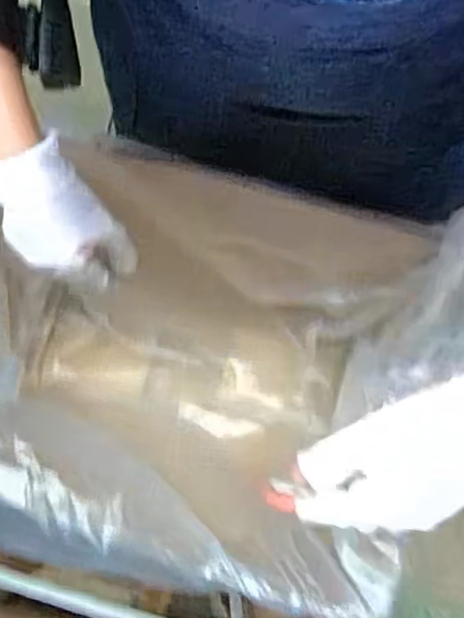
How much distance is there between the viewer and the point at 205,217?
1.982 ft

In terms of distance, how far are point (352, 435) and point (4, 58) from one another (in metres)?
0.34

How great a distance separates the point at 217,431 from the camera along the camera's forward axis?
76.5 cm

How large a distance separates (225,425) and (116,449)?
142 millimetres

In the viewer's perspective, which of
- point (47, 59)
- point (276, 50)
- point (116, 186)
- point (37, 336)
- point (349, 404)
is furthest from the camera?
point (37, 336)

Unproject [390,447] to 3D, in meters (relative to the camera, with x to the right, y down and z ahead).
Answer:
(0.086, 0.077, 0.339)

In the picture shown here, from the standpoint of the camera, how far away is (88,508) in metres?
0.49

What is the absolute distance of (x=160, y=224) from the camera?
60.8cm

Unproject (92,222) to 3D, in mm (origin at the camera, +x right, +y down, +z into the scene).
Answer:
(-111, -67, 485)

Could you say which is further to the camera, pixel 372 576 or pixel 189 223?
pixel 189 223

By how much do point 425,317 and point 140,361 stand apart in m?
0.41

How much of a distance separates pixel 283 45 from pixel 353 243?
0.23m

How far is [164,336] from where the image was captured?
0.81 m

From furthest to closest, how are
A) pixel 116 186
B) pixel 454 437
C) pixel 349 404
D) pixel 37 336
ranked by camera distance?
pixel 37 336, pixel 349 404, pixel 116 186, pixel 454 437

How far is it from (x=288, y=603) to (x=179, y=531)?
0.404 ft

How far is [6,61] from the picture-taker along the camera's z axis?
0.42m

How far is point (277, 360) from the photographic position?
81.1 centimetres

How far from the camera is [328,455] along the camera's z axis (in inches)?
13.81

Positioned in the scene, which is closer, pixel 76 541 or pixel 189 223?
pixel 76 541

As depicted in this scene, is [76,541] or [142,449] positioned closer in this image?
[76,541]

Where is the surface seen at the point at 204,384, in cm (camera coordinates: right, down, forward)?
(-3.9, 10.6, 84.4)

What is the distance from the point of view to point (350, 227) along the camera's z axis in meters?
0.58

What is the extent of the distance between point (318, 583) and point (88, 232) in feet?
1.13
